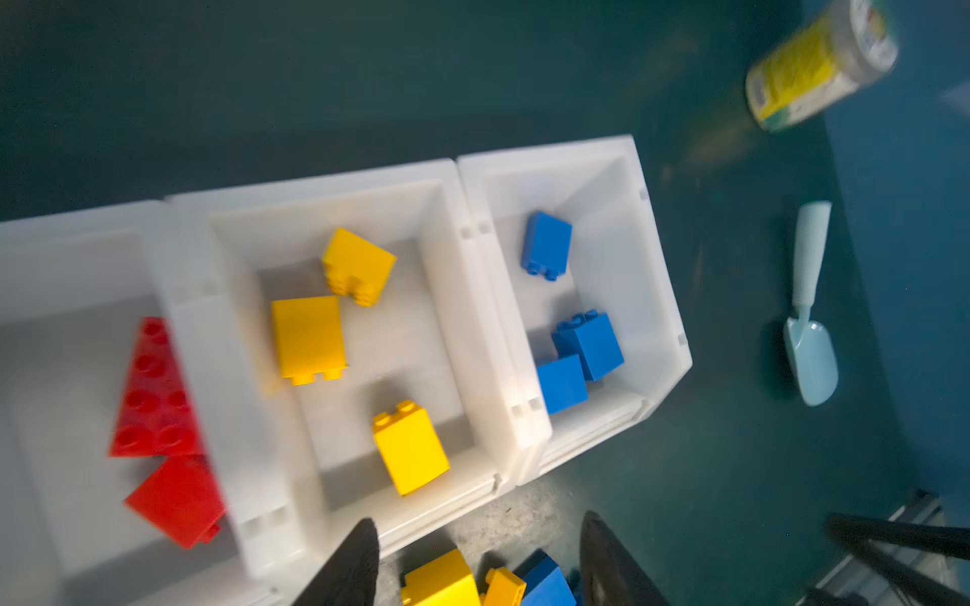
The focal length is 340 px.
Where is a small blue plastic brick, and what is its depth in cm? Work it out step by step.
Location: (547, 230)
Opposite edges: (542, 273), (551, 216)
Span in the image = √((551 - 542)² + (273 - 216)²) = 58 px
Physical span ≈ 4.2 cm
Distance = focal length × physical span / span in the image = 340 × 4.2 / 58 = 24.6 cm
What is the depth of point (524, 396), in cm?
17.5
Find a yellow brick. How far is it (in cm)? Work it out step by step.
Location: (405, 436)
Opposite edges: (394, 413), (426, 483)
Span in the image = √((426 - 394)² + (483 - 413)²) = 77 px
Physical span ≈ 4.3 cm
Distance = focal length × physical span / span in the image = 340 × 4.3 / 77 = 19.0 cm
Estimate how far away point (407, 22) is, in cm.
25.1
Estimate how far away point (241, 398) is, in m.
0.136
